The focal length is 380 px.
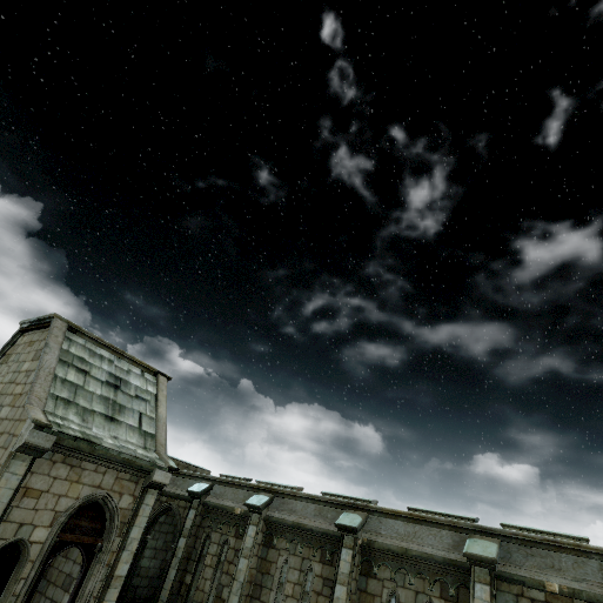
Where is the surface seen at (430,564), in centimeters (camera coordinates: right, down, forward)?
(349, 713, 951)

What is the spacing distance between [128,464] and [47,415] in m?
2.56

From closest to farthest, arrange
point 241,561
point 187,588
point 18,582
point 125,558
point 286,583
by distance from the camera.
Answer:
point 18,582 < point 125,558 < point 286,583 < point 241,561 < point 187,588

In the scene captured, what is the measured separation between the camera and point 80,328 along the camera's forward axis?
12.5 m

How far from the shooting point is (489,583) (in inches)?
334

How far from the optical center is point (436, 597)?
30.1 ft

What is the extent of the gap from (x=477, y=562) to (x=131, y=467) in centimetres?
969

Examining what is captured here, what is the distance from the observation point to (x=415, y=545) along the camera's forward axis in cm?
996

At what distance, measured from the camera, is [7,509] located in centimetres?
849

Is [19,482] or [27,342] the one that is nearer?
[19,482]

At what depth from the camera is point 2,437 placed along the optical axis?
9.48m

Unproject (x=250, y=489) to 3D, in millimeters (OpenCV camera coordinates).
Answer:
(-1906, 7231, 13848)

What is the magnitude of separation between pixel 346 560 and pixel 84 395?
915 cm

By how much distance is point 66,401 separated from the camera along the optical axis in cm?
1055

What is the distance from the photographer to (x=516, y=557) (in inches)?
345

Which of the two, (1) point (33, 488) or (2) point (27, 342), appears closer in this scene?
(1) point (33, 488)

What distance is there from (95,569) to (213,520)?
5012 millimetres

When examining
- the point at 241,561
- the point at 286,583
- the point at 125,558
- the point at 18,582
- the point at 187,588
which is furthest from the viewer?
the point at 187,588

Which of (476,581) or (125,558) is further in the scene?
(125,558)

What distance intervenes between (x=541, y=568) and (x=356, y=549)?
15.5 ft

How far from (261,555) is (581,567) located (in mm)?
9263

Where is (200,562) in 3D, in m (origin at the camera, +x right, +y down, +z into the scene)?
(-3.76, 9.81, 13.43)

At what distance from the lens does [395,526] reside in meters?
10.6
